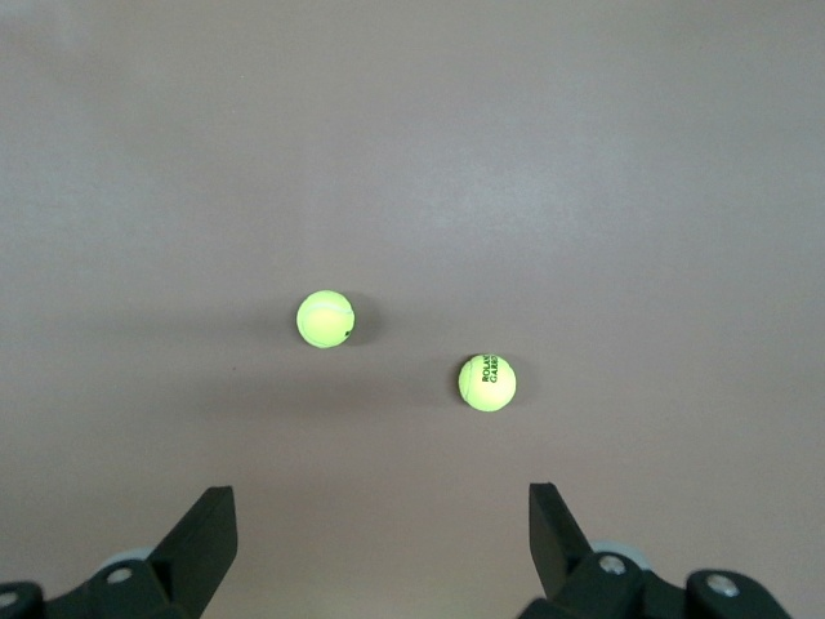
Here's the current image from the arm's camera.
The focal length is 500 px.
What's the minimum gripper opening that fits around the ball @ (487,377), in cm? Close to 6.9 centimetres.
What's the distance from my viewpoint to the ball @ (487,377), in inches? I'd estimate 22.9 inches.
